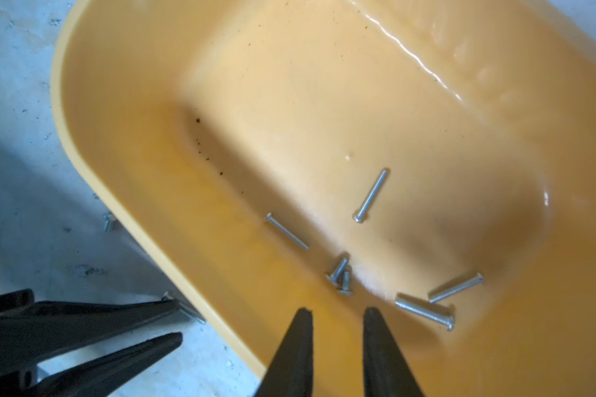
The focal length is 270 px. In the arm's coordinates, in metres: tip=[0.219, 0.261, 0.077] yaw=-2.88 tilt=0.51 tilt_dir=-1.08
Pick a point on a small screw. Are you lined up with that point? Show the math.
Small screw: at (343, 290)
Where the gripper would land: (337, 268)
Offset right in the image ≈ 0.003 m
Offset up in the image ≈ -0.011 m
Image right, in the arm's axes = (cos(yaw), sin(yaw)) = (cos(-2.88), sin(-2.88)) = (-0.966, -0.259)
Image up, in the arm's axes = (-sin(yaw), cos(yaw)) = (0.259, -0.966)
Move = offset right × image right + offset up × image up = 0.003 × (-0.966, -0.259) + (-0.011) × (0.259, -0.966) = (-0.006, 0.010) m
Goal = tip + move = (0.219, 0.261) + (-0.006, 0.010) = (0.213, 0.271) m
Distance to move = √((-0.006)² + 0.010²) = 0.012 m
Lined up (within 0.02 m)? 0.012 < 0.02, so yes
